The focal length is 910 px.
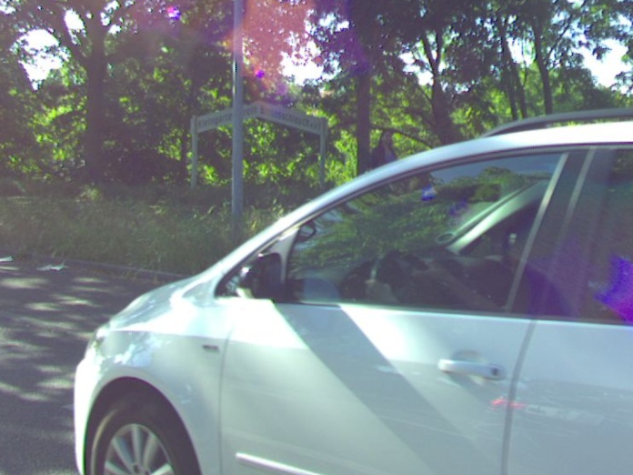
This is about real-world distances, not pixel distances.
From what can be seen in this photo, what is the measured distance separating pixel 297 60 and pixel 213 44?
2.39 metres

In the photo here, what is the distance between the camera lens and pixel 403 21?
49.1 feet

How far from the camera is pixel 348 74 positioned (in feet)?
71.1

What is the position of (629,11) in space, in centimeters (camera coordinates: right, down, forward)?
(784, -545, 2190)

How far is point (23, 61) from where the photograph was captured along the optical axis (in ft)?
106

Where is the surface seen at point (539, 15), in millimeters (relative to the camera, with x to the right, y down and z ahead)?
(3870, -3720, 15256)

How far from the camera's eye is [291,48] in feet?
55.6

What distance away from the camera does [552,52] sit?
2223 centimetres

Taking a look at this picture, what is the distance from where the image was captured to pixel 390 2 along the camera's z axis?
14.9 m

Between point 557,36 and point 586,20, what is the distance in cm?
116

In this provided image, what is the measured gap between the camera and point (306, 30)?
18429 millimetres

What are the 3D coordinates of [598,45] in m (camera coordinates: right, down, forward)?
(6.59, -4.35, 20.57)

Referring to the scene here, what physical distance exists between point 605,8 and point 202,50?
13.0 m

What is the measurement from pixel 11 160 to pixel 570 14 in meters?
22.8

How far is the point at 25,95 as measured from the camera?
1408 inches

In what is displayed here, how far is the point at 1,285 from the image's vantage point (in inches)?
410
